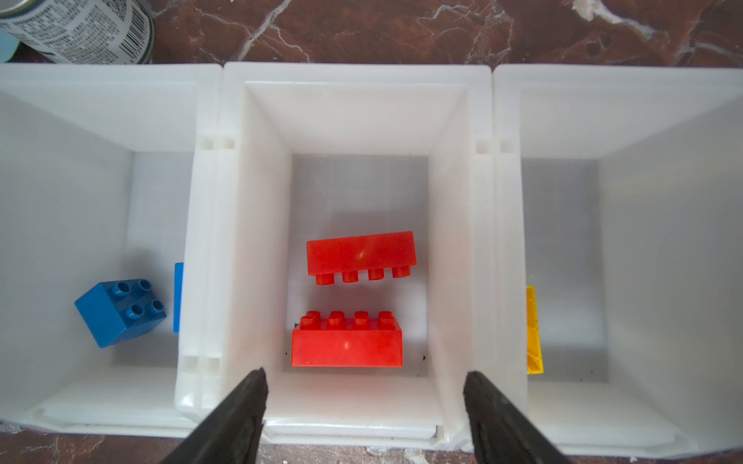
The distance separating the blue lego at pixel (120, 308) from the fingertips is 158 mm.
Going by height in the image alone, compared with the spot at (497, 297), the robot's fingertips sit lower.
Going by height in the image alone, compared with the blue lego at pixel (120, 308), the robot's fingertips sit lower.
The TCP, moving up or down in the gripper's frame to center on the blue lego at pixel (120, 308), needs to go 21 mm down.
